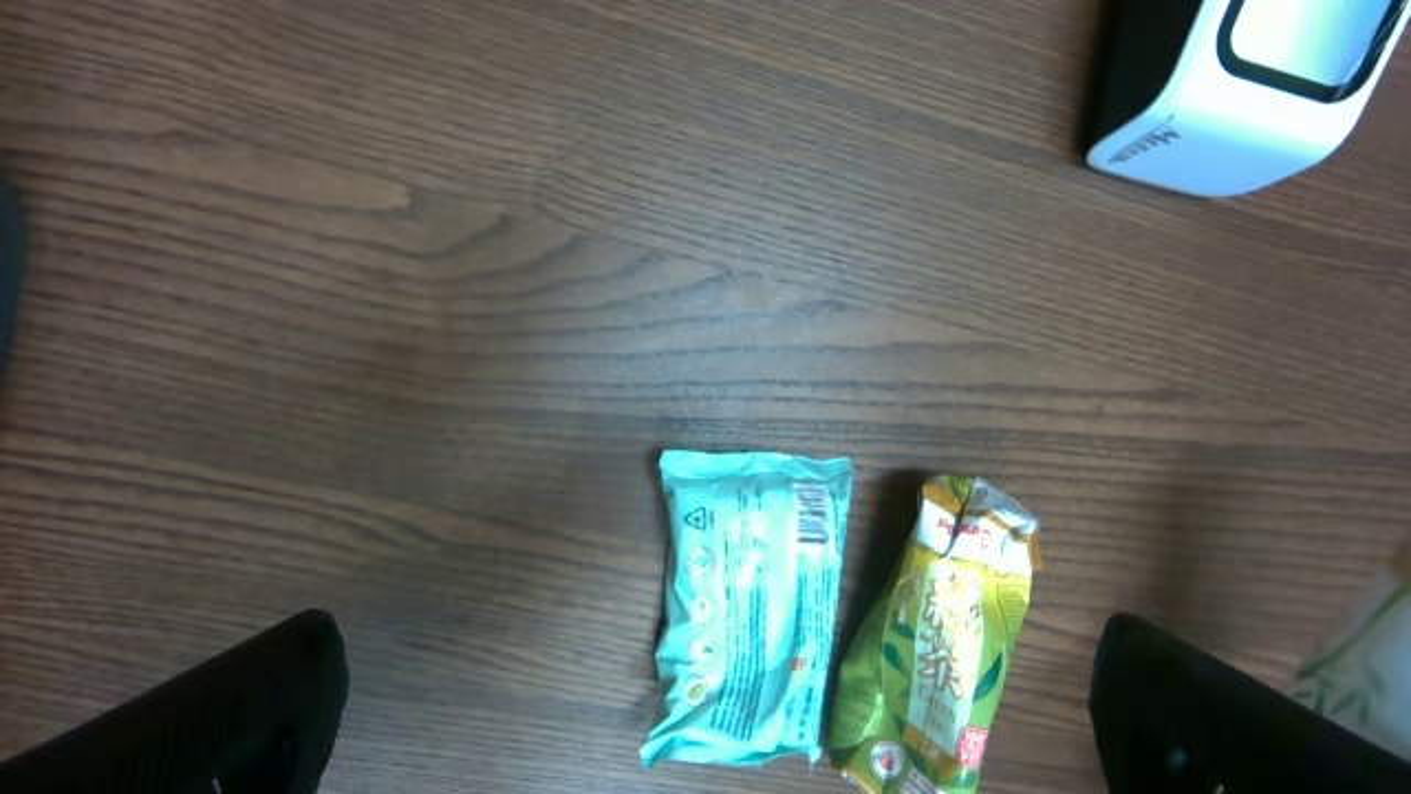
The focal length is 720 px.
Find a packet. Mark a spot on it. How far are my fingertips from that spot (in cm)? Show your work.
Where the fingertips would meet: pixel (702, 653), depth ≈ 9.5 cm
Packet: pixel (757, 503), depth ≈ 28.9 cm
Forward = object depth − fingertip depth = 28.9 − 9.5 = 19.4 cm
Right of the fingertips ≈ 2.0 cm
Down from the fingertips ≈ 0.8 cm
Total distance = √(forward² + right² + down²) = √(19.4² + 2.0² + 0.8²) = 19.5 cm
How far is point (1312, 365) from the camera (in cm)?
36.7
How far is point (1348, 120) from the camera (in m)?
0.29
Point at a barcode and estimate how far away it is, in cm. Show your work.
Position in the image: (810, 495)
Opposite edges: (813, 486), (813, 543)
Span in the image = 543 − 486 = 57 px
Physical span ≈ 2.3 cm
Distance = focal length × physical span ÷ span in the image = 720 × 2.3 ÷ 57 = 29.1 cm
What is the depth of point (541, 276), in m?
0.29
